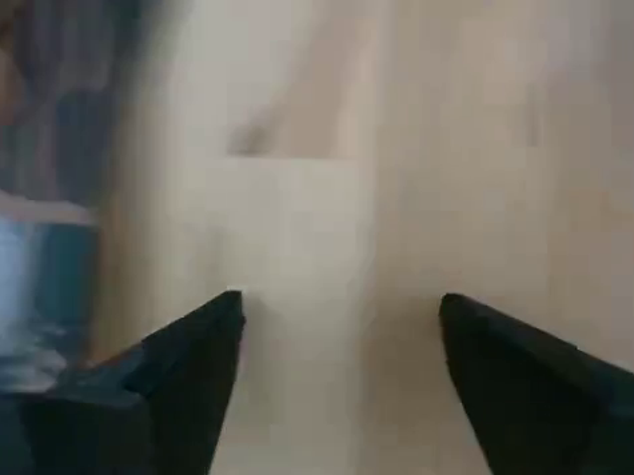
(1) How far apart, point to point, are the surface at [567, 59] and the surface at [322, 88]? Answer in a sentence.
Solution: I get 0.067 m.
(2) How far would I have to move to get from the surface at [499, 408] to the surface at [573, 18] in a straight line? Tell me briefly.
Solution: approx 0.108 m
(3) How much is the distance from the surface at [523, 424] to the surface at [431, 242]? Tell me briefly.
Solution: Best guess: 0.054 m.
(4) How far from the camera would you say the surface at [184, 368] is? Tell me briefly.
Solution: Estimated at 0.067 m.
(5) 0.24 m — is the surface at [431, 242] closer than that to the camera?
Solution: Yep
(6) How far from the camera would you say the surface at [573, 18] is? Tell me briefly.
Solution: 0.122 m.
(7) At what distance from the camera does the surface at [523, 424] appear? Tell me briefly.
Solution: 0.071 m from the camera.
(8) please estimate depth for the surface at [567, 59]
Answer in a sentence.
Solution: It's about 0.121 m away.
